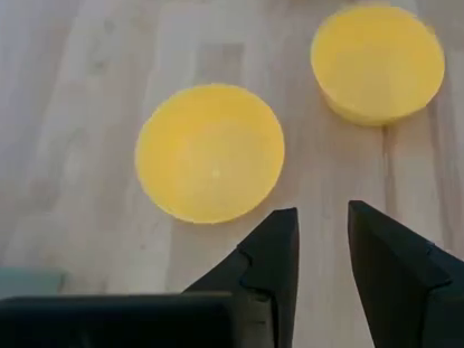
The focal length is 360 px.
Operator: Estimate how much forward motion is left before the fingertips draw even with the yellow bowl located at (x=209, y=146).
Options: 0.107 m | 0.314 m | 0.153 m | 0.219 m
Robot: 0.219 m
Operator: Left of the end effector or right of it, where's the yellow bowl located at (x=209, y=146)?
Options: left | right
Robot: left
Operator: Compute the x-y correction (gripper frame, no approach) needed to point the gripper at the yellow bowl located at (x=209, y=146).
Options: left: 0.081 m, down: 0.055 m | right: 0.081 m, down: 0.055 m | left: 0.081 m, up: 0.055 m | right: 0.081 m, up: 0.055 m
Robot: left: 0.081 m, down: 0.055 m
